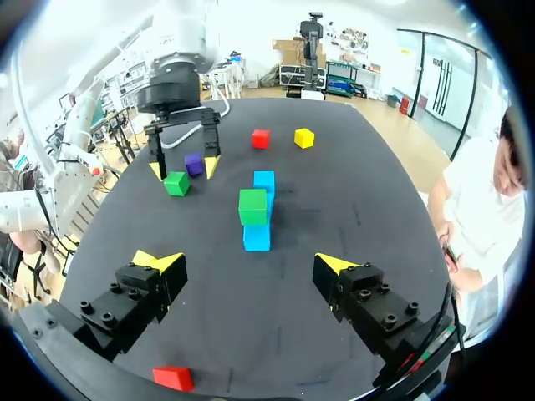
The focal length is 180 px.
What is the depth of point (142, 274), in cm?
6.1
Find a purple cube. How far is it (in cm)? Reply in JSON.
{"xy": [194, 162], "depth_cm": 29.9}
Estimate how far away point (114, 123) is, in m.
1.212
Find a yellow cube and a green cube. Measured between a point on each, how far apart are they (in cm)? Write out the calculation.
Yellow cube: at (303, 139), depth ~ 34.4 cm
Green cube: at (253, 200), depth ~ 19.0 cm
Difference across the image ~ 15.6 cm
Depth difference = 34.4 - 19.0 = 15.4 cm
Distance = sqrt(difference across the image**2 + depth difference**2) = sqrt(15.6**2 + 15.4**2) = 21.9 cm
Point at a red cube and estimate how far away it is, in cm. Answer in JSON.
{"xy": [261, 135], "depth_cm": 34.4}
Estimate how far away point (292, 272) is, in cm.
18.9
